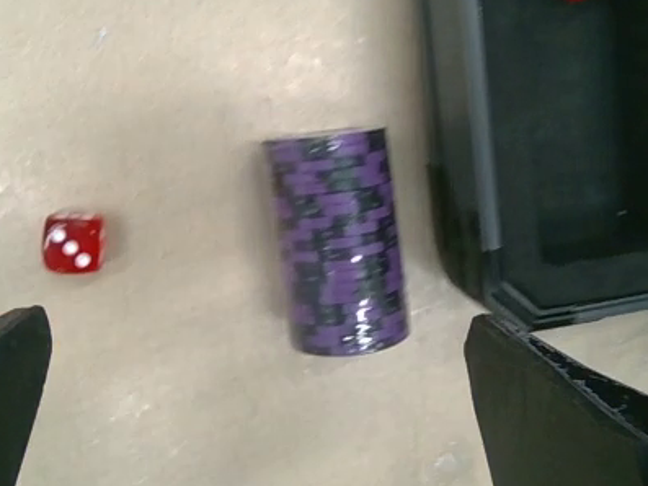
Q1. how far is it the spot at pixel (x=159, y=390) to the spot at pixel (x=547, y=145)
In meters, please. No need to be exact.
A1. About 0.15 meters, straight-line.

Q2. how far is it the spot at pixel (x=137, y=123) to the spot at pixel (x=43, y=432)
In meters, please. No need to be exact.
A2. About 0.11 meters, straight-line.

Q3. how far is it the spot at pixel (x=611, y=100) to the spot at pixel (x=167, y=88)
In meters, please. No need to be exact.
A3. About 0.14 meters, straight-line.

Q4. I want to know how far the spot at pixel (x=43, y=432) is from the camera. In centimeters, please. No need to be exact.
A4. Close to 24 centimeters.

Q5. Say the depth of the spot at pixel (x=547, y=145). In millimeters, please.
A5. About 224 millimeters from the camera.

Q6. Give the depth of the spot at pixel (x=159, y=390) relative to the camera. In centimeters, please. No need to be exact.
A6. It's 25 centimeters away.

